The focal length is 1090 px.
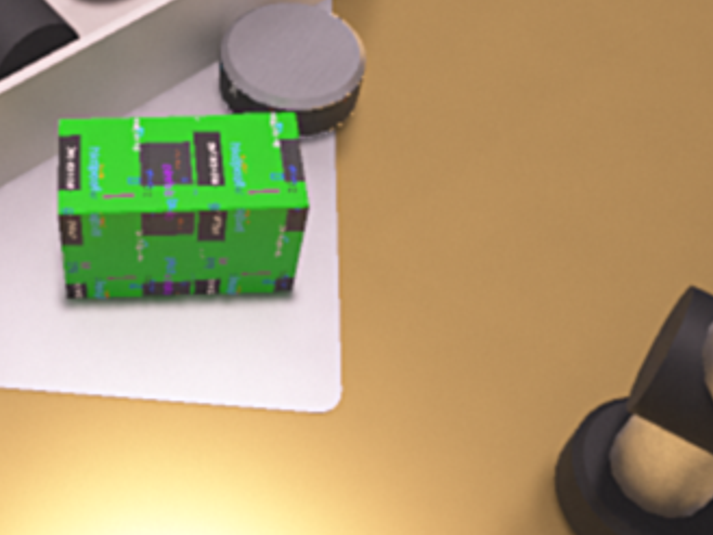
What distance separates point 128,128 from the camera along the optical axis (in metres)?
0.529

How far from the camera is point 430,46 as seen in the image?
70.1 cm

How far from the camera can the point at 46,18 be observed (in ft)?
1.918

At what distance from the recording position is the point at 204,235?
0.529 metres

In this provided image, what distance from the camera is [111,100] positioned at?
61.2cm

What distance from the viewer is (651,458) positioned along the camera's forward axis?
0.492 metres

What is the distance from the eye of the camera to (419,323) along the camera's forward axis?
591 mm

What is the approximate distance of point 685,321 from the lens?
1.444ft

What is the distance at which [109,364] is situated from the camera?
54.6 centimetres
